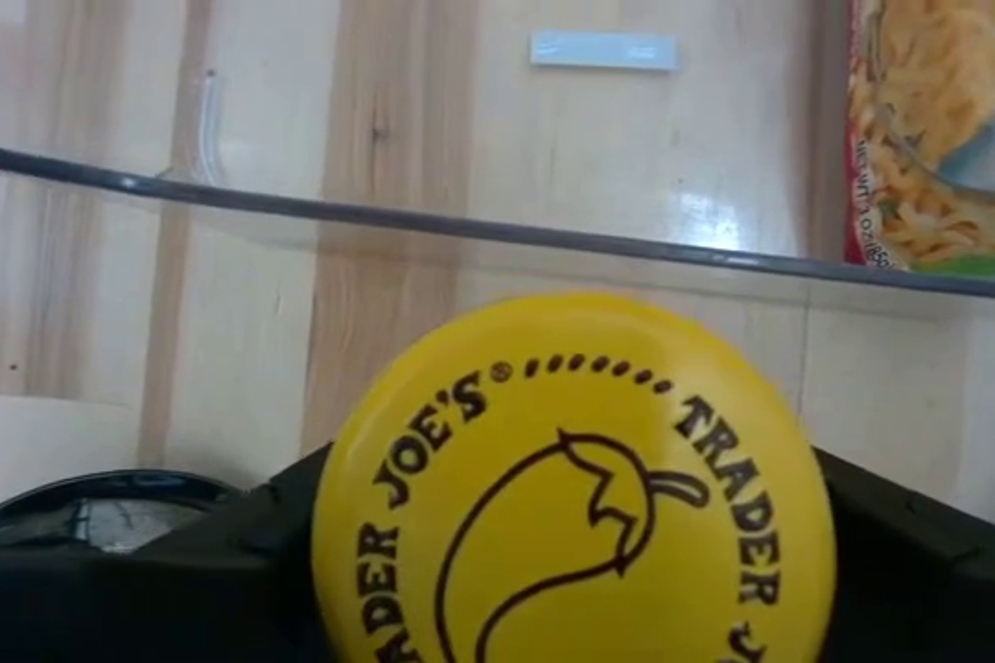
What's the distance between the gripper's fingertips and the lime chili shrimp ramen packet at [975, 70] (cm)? 10.9 cm.
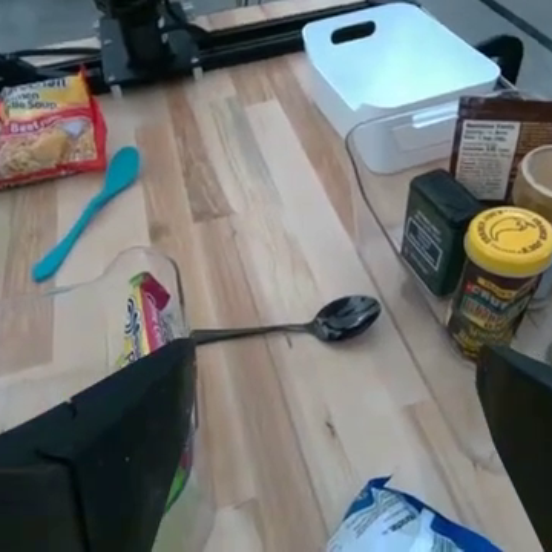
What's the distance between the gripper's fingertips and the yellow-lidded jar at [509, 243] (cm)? 21.2 cm.
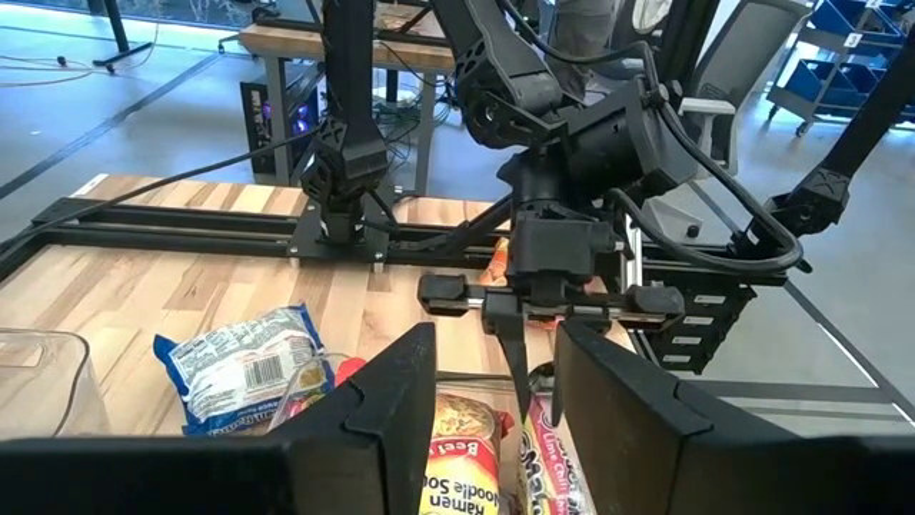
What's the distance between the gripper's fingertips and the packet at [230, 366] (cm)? 36.5 cm.
